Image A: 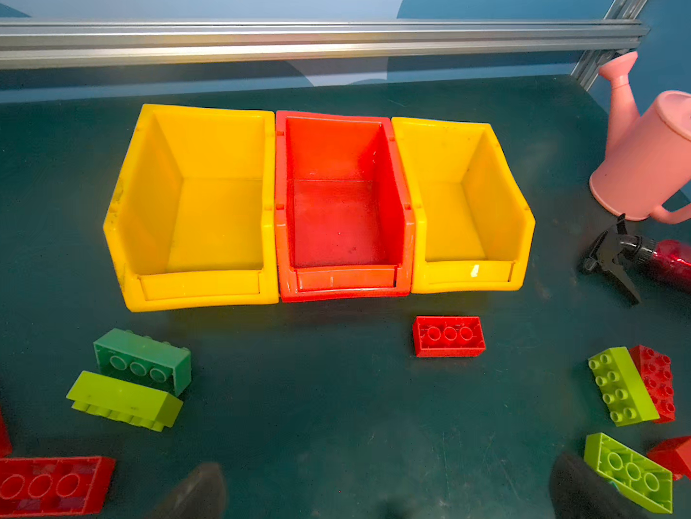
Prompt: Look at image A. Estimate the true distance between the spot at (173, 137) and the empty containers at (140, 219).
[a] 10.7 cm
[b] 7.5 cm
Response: [a]

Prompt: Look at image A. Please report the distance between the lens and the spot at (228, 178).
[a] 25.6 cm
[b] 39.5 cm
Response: [b]

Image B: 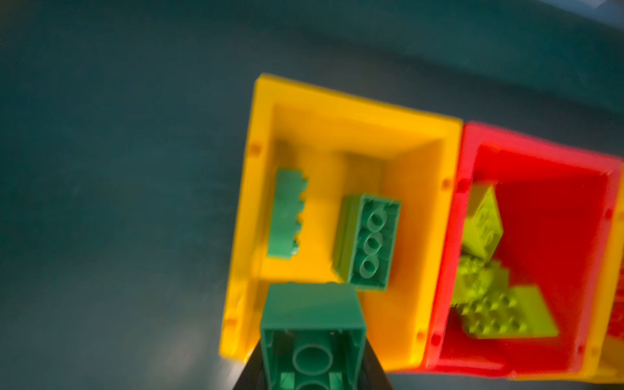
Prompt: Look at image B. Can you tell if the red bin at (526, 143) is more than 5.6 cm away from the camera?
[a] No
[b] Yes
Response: [b]

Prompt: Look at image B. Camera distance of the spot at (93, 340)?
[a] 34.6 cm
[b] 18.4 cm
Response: [b]

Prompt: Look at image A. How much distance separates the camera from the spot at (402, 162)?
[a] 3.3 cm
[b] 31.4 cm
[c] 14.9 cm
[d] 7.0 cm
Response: [b]

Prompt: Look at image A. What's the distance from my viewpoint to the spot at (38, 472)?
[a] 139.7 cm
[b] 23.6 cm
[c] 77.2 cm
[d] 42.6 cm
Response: [b]

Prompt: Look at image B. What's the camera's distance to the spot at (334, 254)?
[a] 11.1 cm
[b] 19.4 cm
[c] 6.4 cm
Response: [b]

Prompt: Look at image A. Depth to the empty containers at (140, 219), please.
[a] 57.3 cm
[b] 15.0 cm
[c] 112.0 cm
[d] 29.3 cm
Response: [d]

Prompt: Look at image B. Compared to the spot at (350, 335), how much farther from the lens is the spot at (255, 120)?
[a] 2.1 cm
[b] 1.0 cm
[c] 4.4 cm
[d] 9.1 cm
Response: [c]

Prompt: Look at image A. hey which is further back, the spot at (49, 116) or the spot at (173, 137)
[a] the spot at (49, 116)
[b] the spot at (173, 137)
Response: [a]

